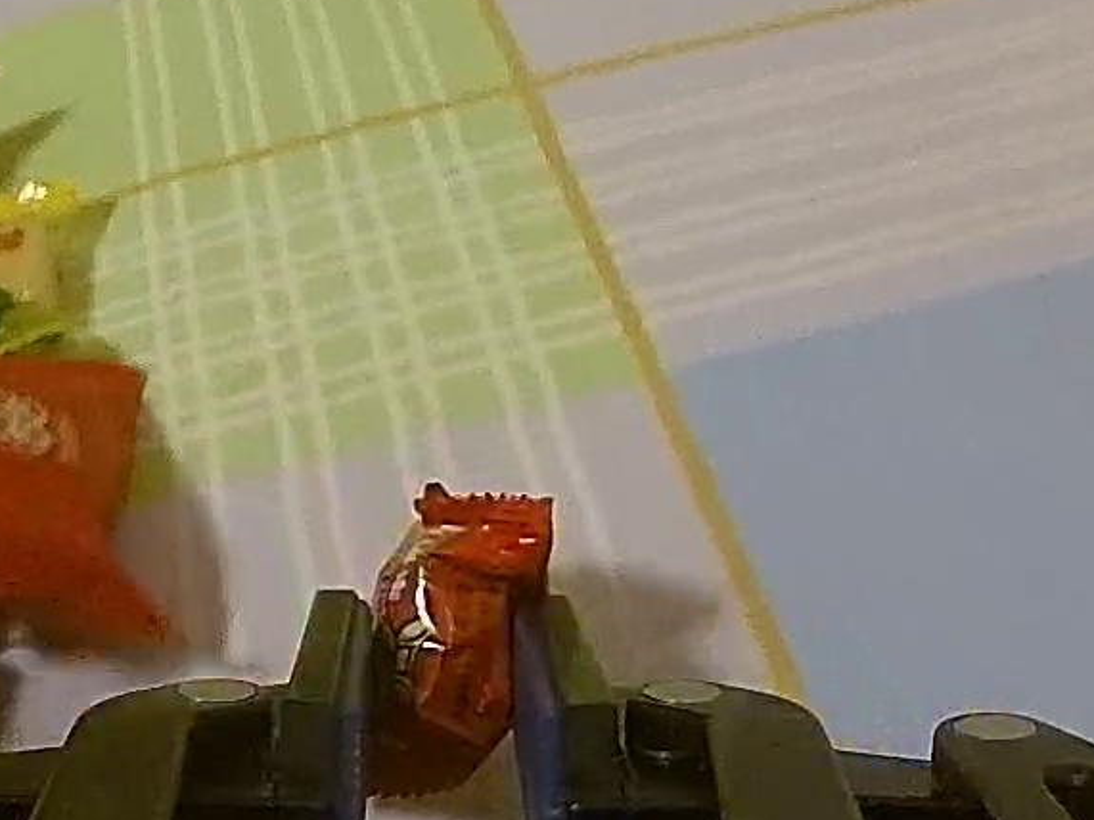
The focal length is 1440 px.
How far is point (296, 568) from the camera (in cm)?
20.3
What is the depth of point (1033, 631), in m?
0.172
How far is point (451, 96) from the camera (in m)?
0.272
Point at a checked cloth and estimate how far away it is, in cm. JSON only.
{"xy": [924, 188], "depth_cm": 23.1}
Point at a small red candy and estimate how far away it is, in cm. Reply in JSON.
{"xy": [458, 629], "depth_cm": 13.7}
